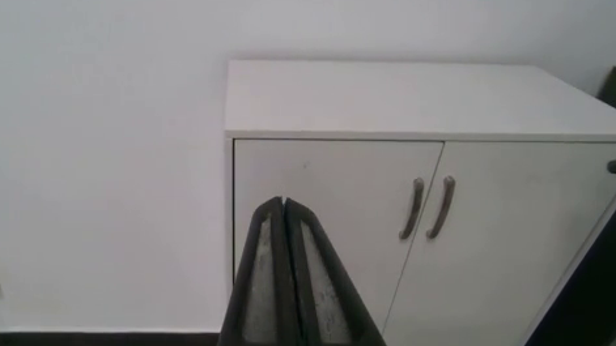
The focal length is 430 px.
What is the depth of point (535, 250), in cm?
55.2
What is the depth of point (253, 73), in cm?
57.5
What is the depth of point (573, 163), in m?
0.476
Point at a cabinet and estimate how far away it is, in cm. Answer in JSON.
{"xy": [421, 102], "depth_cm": 50.1}
